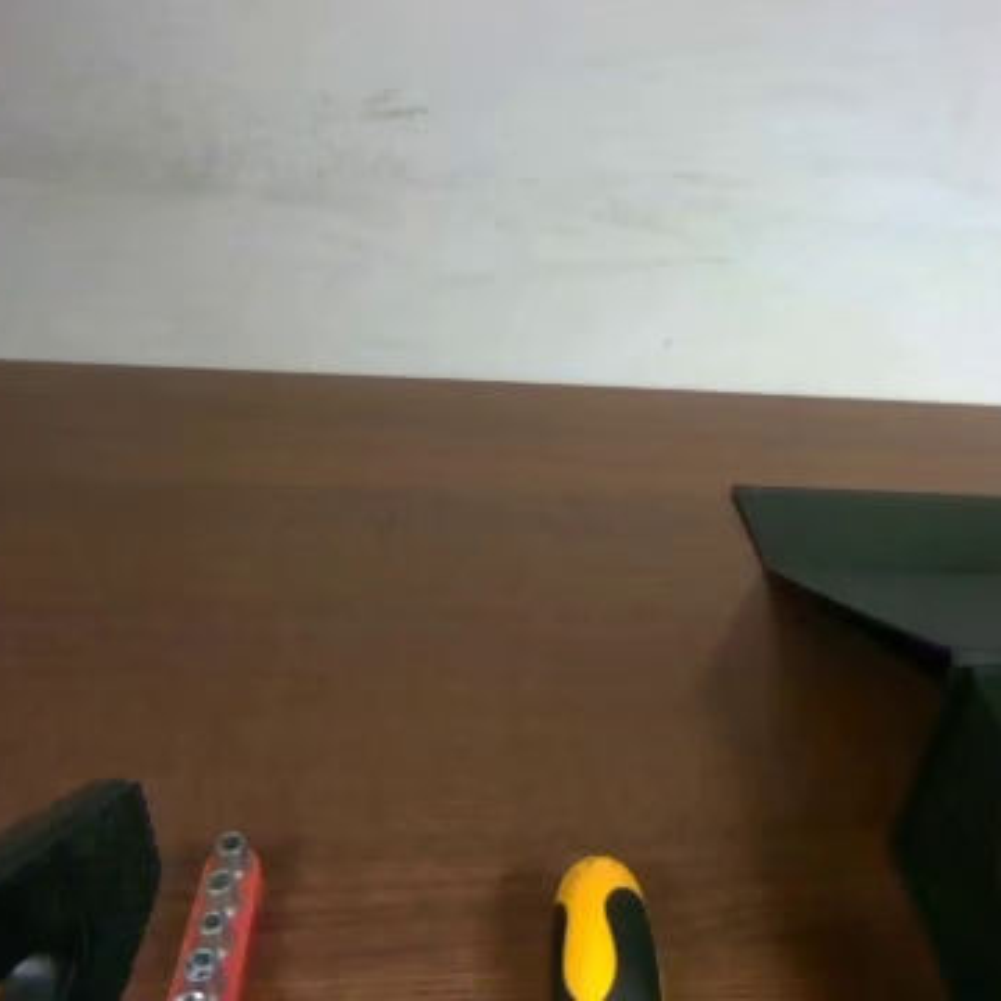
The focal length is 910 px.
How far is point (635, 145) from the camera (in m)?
0.561
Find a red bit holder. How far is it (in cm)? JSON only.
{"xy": [229, 899], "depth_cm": 25.3}
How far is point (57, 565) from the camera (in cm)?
40.3
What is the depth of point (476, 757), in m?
0.331
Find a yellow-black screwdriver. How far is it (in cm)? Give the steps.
Location: (604, 946)
Opposite edges: (554, 928), (649, 928)
Apparent span = 649 - 554 = 95 px
Actual span ≈ 2.5 cm
Distance = focal length · actual span / apparent span = 910 · 2.5 / 95 = 23.9 cm
